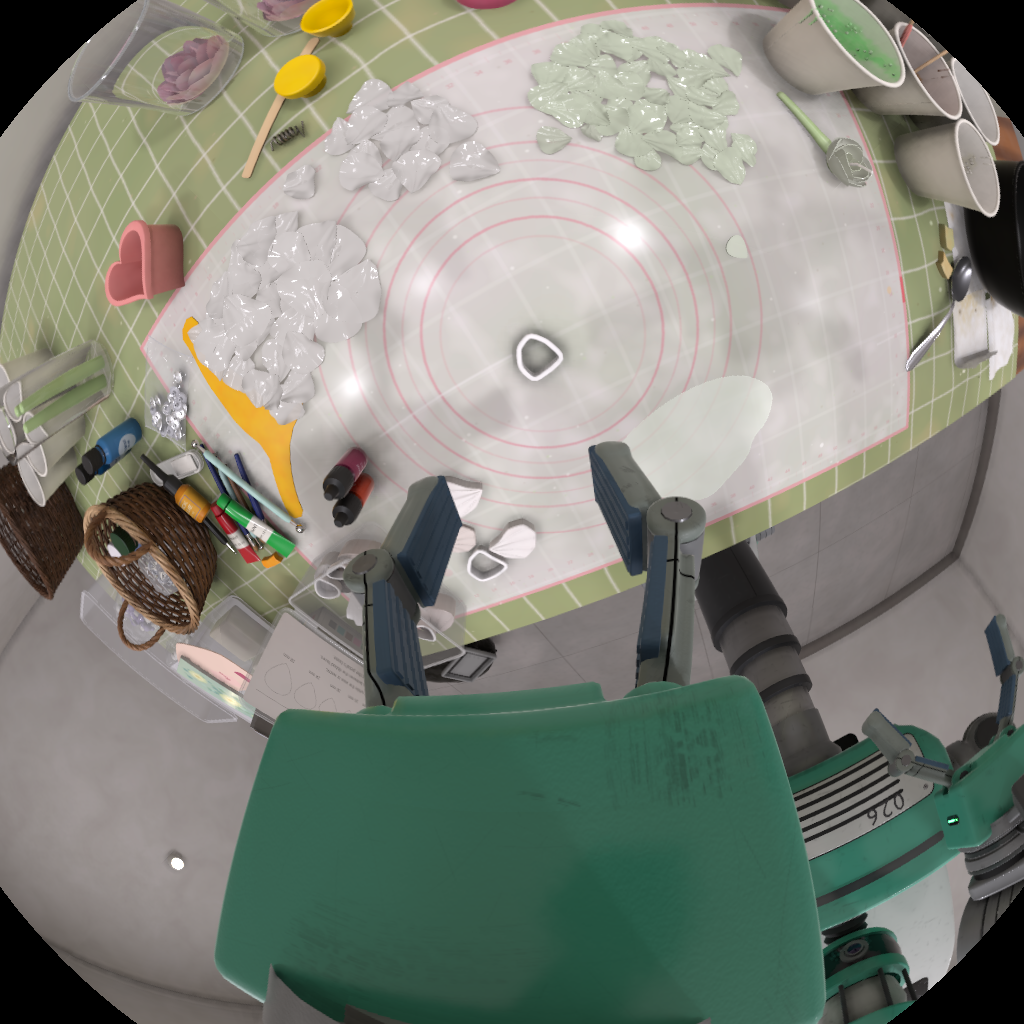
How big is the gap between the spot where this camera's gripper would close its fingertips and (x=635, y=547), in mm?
44

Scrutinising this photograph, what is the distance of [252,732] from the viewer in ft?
6.65

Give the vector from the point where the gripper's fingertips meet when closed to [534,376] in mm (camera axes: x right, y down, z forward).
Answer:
(11, -85, 110)

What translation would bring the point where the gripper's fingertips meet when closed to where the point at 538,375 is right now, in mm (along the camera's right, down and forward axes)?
(14, -85, 109)

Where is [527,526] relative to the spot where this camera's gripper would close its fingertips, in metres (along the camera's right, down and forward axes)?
(0.009, 0.015, 0.181)

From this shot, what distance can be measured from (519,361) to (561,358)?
2.7cm

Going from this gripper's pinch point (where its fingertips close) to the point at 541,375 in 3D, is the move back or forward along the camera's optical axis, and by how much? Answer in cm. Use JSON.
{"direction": "forward", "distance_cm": 10.9}

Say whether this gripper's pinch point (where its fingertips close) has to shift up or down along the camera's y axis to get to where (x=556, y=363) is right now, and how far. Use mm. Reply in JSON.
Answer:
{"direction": "up", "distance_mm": 92}

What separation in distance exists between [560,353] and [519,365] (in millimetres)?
27

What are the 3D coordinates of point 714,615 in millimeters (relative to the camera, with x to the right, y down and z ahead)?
(380, 194, 631)

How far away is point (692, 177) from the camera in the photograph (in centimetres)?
15.7

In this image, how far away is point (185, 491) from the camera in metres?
0.28

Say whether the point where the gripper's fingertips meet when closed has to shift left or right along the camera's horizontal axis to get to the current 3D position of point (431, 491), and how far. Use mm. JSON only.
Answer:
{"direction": "left", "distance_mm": 30}

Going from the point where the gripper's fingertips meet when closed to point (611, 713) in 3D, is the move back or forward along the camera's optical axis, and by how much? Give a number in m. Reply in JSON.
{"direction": "back", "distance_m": 0.088}

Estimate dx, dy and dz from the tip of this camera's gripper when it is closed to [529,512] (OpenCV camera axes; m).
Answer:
(0.011, 0.004, 0.185)

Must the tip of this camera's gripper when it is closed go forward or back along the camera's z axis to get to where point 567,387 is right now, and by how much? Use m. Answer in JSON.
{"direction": "forward", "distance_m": 0.123}

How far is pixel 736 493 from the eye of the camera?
0.29 meters

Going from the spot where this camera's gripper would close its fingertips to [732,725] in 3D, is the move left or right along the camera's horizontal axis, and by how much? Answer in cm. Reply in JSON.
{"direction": "right", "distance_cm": 2.1}

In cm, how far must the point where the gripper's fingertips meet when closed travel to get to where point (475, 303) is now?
16.0

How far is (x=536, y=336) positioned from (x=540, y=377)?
0.03m
